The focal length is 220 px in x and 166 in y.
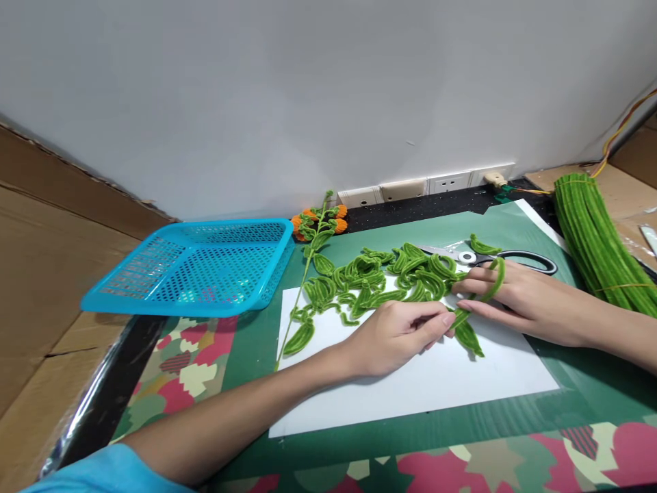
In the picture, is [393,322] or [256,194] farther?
[256,194]

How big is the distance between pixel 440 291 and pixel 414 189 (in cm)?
27.1

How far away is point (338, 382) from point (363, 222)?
320 millimetres

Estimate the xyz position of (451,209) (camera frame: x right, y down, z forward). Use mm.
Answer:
(230, -94, 373)

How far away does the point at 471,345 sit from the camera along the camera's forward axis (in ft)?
0.714

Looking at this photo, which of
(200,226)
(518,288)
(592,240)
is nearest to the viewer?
(518,288)

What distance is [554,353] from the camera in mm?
189

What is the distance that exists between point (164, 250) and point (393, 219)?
436 millimetres

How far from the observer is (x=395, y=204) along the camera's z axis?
0.433m

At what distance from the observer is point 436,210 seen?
0.382 m

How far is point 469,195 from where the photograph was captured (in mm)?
385

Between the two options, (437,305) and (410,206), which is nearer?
(437,305)

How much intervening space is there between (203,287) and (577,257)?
0.576 meters

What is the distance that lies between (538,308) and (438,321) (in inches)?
3.77

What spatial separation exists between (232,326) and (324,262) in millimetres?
175

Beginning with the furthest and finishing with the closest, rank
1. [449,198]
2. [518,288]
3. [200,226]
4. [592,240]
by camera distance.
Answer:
[200,226] → [449,198] → [592,240] → [518,288]

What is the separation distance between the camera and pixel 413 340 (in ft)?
0.648

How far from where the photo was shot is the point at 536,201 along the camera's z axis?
321 millimetres

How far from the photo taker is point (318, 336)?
0.298 m

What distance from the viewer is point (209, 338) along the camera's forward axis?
35.4 centimetres

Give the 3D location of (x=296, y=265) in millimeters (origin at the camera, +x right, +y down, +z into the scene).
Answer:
(-52, 43, 405)

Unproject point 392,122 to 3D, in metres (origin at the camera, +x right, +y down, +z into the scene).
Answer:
(0.098, -0.253, 0.320)
